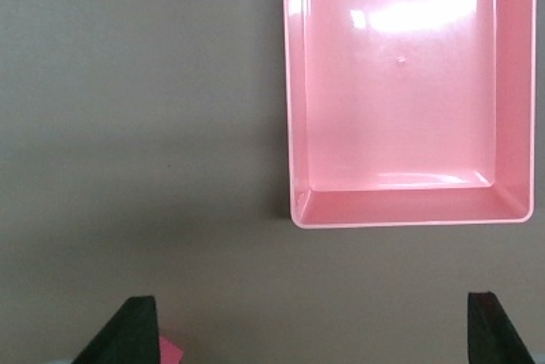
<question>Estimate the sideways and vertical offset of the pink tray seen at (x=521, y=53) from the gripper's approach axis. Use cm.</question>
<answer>Right 19.1 centimeters and up 7.3 centimeters.</answer>
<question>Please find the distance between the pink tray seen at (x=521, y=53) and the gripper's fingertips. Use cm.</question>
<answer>43.4 centimeters.</answer>
